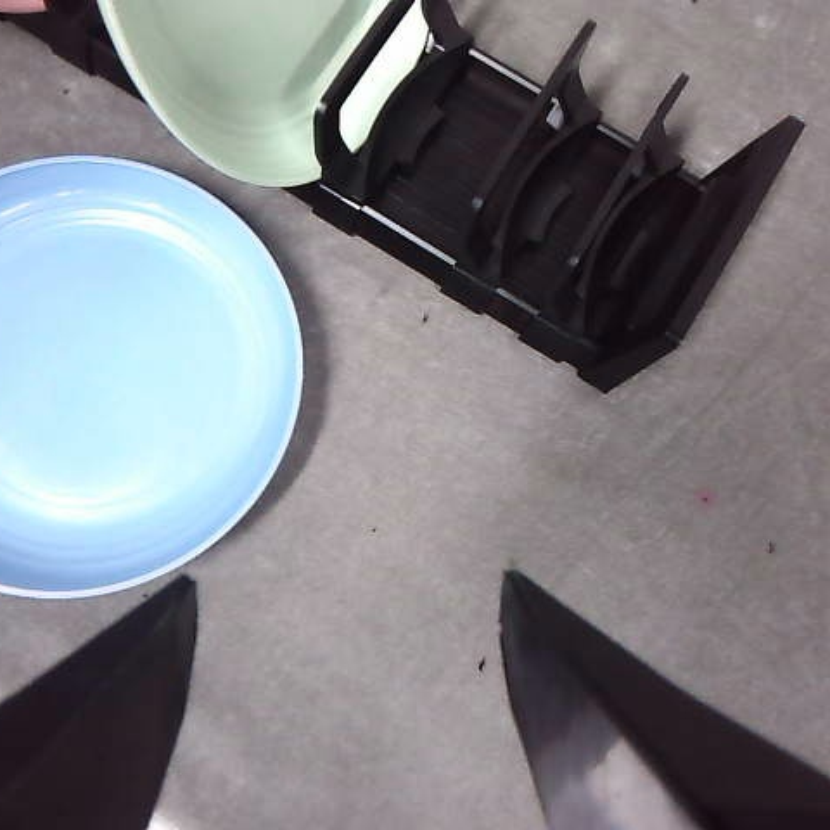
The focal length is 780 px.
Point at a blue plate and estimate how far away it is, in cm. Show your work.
Pixel: (70, 362)
Edges: (70, 158), (70, 595)
Apparent size = 595 - 158 = 437 px
Real size ~ 19.6 cm
Distance = focal length * real size / apparent size = 780 * 19.6 / 437 = 35.0 cm
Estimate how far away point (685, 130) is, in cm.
41.6
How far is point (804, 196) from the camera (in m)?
0.411
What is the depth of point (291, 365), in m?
0.349
